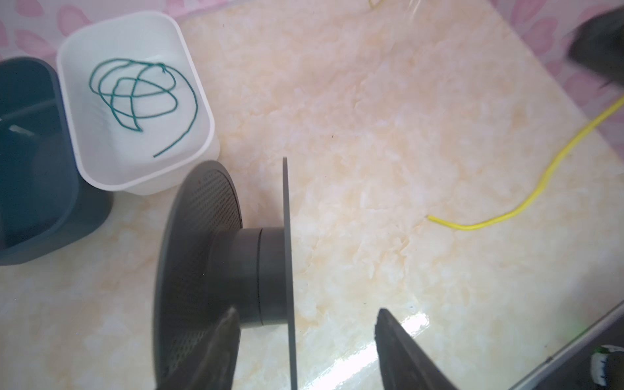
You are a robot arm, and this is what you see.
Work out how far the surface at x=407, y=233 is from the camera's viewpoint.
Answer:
Approximately 0.332 m.
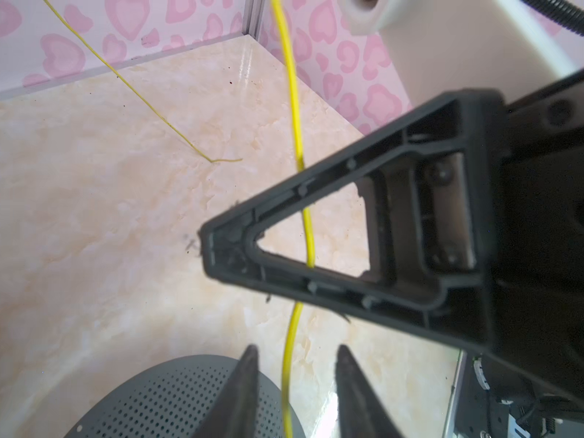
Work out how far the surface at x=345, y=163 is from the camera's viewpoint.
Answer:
Approximately 0.070 m.
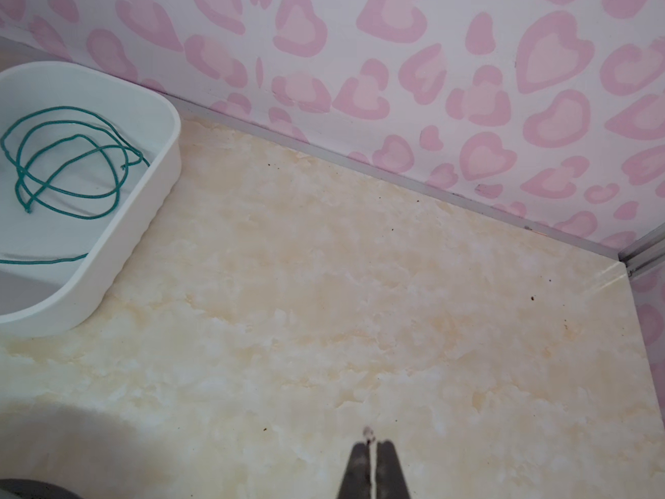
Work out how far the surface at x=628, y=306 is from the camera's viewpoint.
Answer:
Approximately 0.432 m.
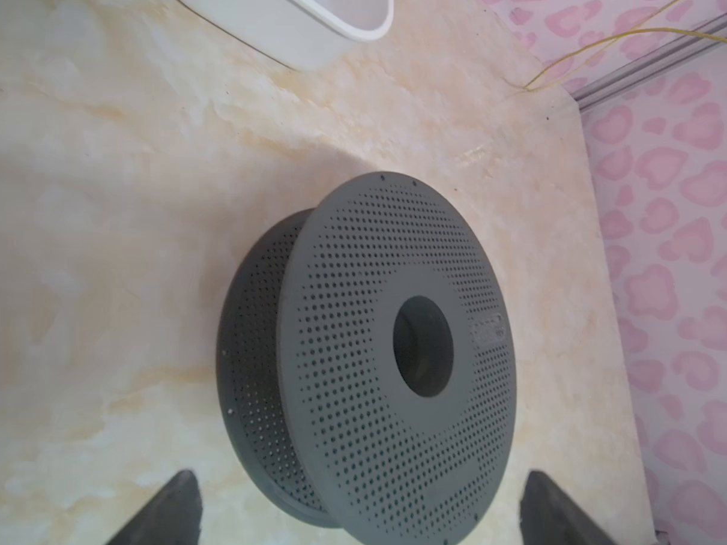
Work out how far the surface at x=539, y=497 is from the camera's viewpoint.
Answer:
Approximately 0.086 m.
